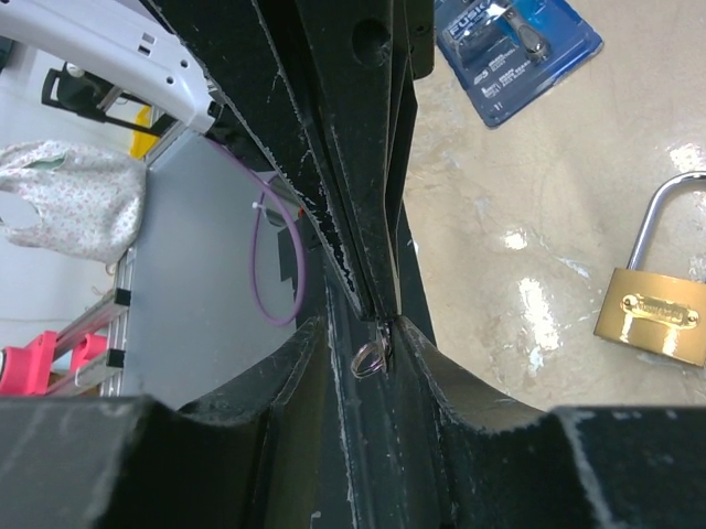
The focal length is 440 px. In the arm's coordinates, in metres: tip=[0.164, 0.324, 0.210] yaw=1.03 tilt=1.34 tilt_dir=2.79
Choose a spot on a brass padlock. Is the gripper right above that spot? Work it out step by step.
Brass padlock: at (653, 313)
Spot straight below the gripper: (544, 387)
Gap right in the picture ≈ 0.074 m
Gap up in the picture ≈ 0.033 m
Picture right, in the arm's axes = (cos(yaw), sin(yaw)) = (cos(1.03), sin(1.03)) = (0.515, 0.857)
Picture up, in the arm's axes = (-sin(yaw), cos(yaw)) = (-0.857, 0.515)
Move = gap right · picture right + gap up · picture up = 0.074 · (0.515, 0.857) + 0.033 · (-0.857, 0.515) = (0.010, 0.080) m
Target = tip + move = (0.164, 0.324) + (0.010, 0.080) = (0.174, 0.404) m
Length of the move = √(0.010² + 0.080²) = 0.081 m
Lined up (within 0.02 m)? 0.081 ≥ 0.02, so no
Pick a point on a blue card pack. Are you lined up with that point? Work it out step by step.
Blue card pack: at (509, 50)
Spot straight below the gripper: (544, 387)
Gap right in the picture ≈ 0.020 m (measured parallel to the ground, though from here the point appears left of the landing spot)
Gap up in the picture ≈ 0.286 m
Picture right, in the arm's axes = (cos(yaw), sin(yaw)) = (cos(1.03), sin(1.03)) = (0.515, 0.857)
Picture up, in the arm's axes = (-sin(yaw), cos(yaw)) = (-0.857, 0.515)
Move = gap right · picture right + gap up · picture up = 0.020 · (0.515, 0.857) + 0.286 · (-0.857, 0.515) = (-0.235, 0.164) m
Target = tip + move = (0.164, 0.324) + (-0.235, 0.164) = (-0.071, 0.488) m
Length of the move = √((-0.235)² + 0.164²) = 0.287 m
Lined up (within 0.02 m)? 0.287 ≥ 0.02, so no
